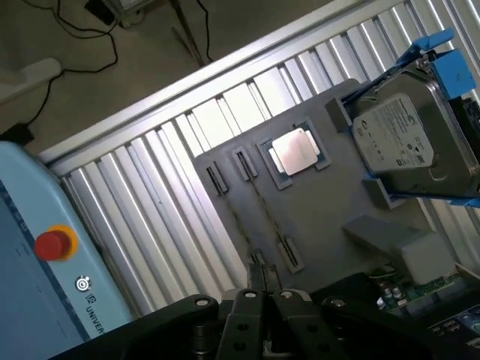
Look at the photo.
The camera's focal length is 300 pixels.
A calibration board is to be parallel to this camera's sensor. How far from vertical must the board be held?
around 89°
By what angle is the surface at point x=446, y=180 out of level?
around 89°
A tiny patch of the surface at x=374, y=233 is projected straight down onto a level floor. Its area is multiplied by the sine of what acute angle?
around 4°
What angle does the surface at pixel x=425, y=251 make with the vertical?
around 85°
